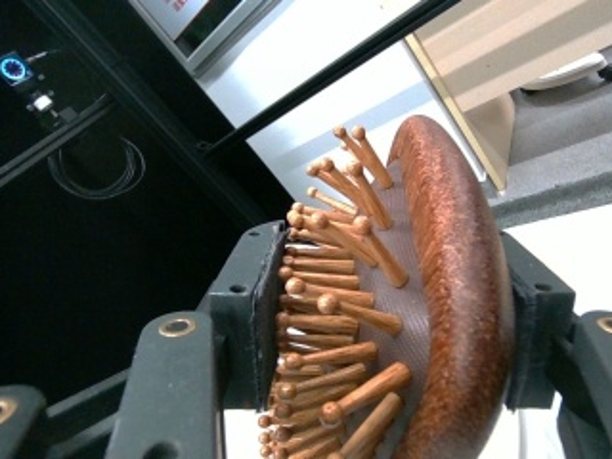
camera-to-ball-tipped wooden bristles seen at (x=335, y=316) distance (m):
0.09
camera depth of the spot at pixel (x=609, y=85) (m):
1.39
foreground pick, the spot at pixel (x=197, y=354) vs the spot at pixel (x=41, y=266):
spot at pixel (x=197, y=354)
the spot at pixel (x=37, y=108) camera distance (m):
1.26
